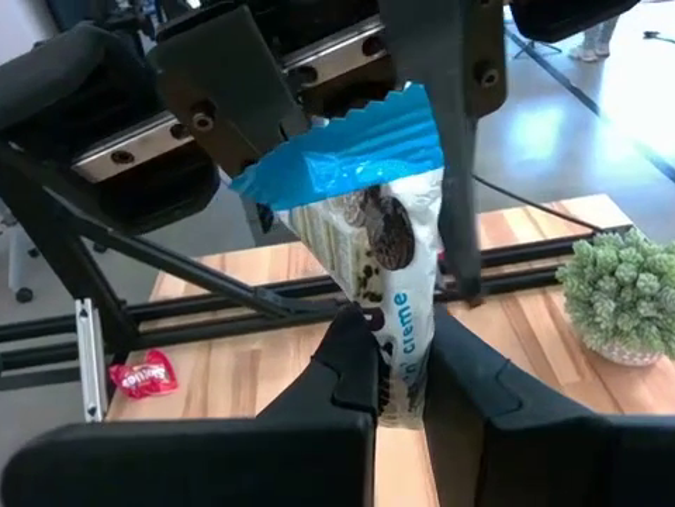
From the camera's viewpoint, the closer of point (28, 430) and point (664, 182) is point (28, 430).
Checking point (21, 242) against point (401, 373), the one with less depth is point (401, 373).
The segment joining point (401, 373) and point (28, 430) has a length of 1.93 m.
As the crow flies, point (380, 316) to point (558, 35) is 0.12 m.
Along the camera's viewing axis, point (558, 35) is 0.14 m out.
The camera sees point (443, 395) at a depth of 0.08 m.
